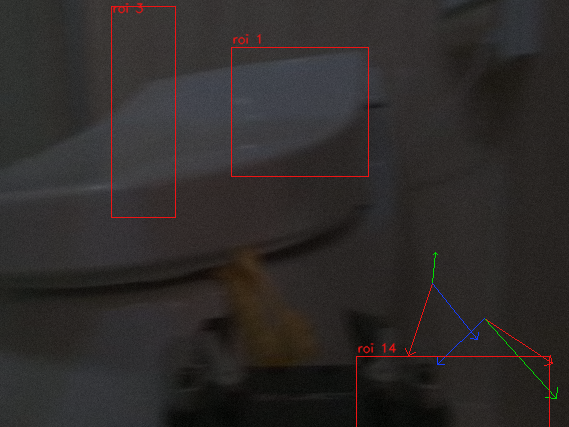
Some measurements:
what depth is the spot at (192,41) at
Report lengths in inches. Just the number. 33.0
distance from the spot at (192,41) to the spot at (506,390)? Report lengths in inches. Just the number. 33.5
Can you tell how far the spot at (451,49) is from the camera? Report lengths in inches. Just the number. 28.0
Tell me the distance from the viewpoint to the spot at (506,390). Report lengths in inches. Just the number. 24.8
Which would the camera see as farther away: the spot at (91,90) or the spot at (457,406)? spot at (91,90)
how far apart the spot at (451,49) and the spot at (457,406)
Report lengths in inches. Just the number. 21.6
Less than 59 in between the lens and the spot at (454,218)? yes
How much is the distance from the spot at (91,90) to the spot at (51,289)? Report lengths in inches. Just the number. 32.6
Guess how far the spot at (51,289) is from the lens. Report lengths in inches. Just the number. 8.4
